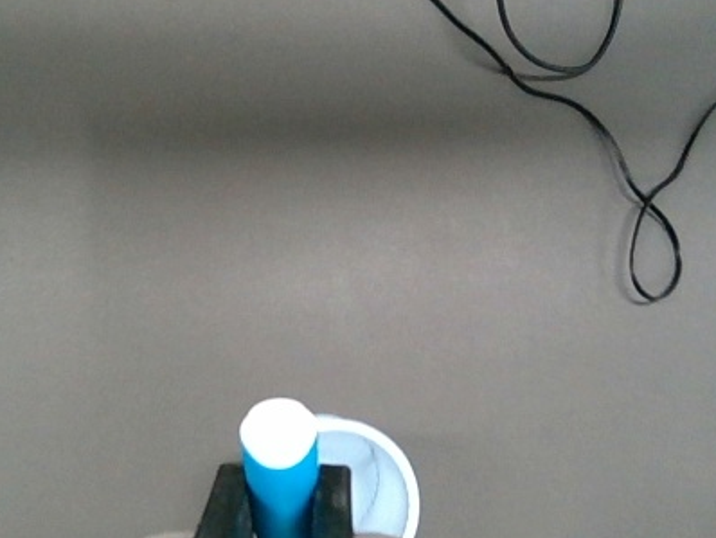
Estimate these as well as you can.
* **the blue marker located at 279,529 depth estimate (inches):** 5.6
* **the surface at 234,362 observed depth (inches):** 18.2
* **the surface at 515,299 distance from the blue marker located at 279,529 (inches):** 15.1
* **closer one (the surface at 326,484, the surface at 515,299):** surface at 326,484
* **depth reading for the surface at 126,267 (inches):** 18.1
